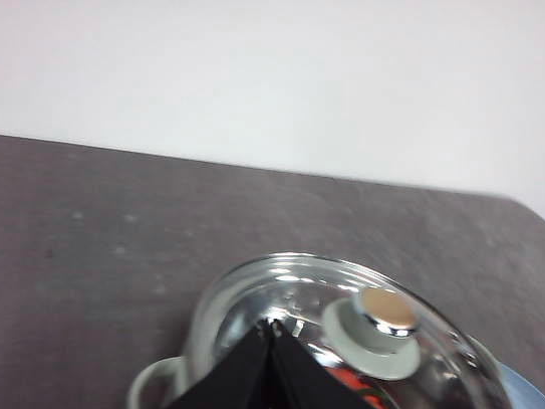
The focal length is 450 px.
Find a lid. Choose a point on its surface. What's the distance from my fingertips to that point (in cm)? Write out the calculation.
Where the fingertips would meet: pixel (268, 334), depth ≈ 13.3 cm
Lid: pixel (382, 341), depth ≈ 28.2 cm
Ahead = object depth - fingertip depth = 28.2 - 13.3 = 14.9 cm
Right of the fingertips ≈ 7.1 cm
Down from the fingertips ≈ 3.4 cm
Straight-line distance = √(ahead² + right² + down²) = √(14.9² + 7.1² + 3.4²) = 16.9 cm
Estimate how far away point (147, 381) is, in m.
0.288
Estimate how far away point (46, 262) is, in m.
0.506
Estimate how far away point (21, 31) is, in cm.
60.4
